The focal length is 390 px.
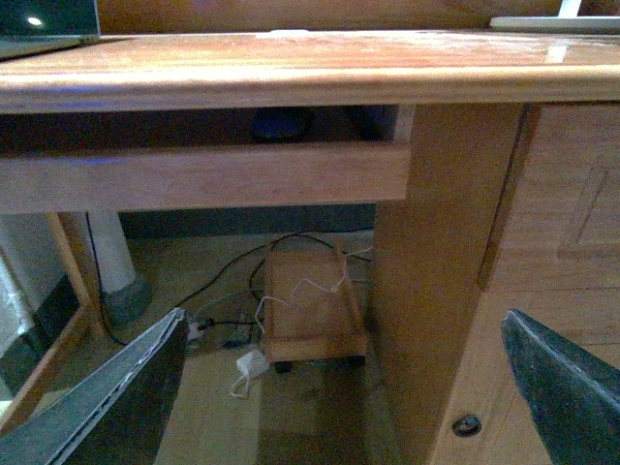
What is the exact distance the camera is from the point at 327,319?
43.43 inches

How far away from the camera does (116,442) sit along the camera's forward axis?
70mm

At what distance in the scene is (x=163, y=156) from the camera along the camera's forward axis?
1.031 ft

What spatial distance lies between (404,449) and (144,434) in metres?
0.835

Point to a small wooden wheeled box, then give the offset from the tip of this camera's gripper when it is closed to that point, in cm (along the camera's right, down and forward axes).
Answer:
(312, 306), offset (-0.2, 18.5, 105.5)

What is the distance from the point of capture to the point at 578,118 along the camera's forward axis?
12.32 inches

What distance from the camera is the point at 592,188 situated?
35.1 centimetres

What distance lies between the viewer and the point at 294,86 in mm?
267

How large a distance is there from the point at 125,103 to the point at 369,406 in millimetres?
867

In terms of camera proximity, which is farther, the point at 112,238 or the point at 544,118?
the point at 112,238

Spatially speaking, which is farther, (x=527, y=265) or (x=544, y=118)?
(x=527, y=265)

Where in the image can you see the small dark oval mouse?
[280, 125]

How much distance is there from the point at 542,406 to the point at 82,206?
13.97 inches

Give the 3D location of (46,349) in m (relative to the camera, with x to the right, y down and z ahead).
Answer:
(-0.692, 0.295, 1.004)

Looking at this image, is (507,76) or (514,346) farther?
(507,76)

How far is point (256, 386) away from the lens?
98.6 centimetres

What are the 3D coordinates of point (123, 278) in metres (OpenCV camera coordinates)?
(-0.555, 0.123, 1.141)

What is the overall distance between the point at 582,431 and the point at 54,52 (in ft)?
1.601

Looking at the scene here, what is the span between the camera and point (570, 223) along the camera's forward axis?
1.221ft
